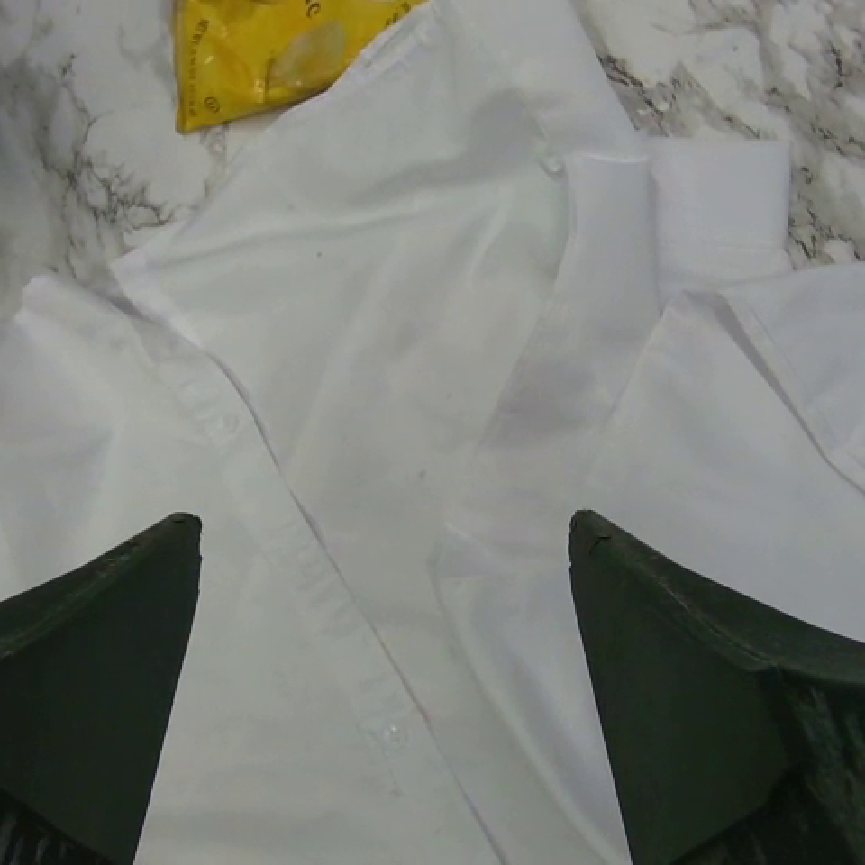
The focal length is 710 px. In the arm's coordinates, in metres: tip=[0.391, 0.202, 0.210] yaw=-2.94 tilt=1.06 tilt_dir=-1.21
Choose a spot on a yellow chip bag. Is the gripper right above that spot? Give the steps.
Yellow chip bag: pixel (247, 54)
Spot straight below the gripper: (506, 542)
Gap right in the image ≈ -0.133 m
Gap up in the image ≈ 0.270 m
Image right, in the arm's axes = (cos(yaw), sin(yaw)) = (cos(-2.94), sin(-2.94)) = (-0.980, -0.200)
Image up, in the arm's axes = (-sin(yaw), cos(yaw)) = (0.200, -0.980)
Move = gap right × image right + gap up × image up = -0.133 × (-0.980, -0.200) + 0.270 × (0.200, -0.980) = (0.184, -0.238) m
New position = tip + move = (0.391, 0.202) + (0.184, -0.238) = (0.575, -0.036) m
Length of the move = √(0.184² + (-0.238)²) = 0.301 m
Lined up (within 0.02 m)? 0.301 ≥ 0.02, so no
